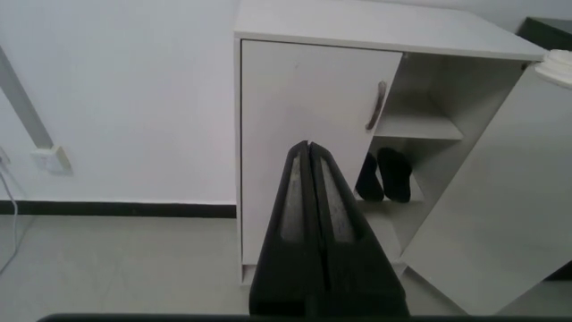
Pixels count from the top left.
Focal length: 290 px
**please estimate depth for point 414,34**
approx. 46.8 centimeters

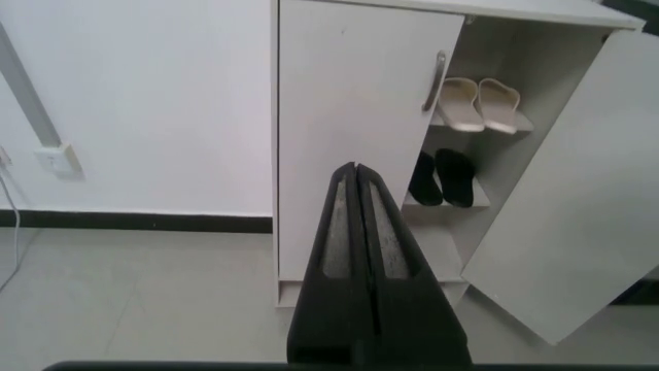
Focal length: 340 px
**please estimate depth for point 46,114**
approx. 80.0 centimeters

